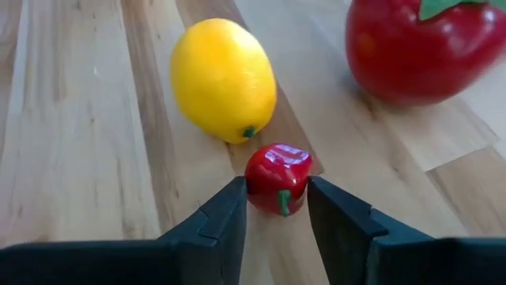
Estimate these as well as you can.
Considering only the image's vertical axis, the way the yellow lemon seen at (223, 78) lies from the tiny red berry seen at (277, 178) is up.
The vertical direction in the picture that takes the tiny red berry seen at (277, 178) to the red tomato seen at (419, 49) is up.
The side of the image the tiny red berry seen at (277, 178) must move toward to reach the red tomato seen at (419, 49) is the right.
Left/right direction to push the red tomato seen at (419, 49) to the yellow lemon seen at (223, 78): left.
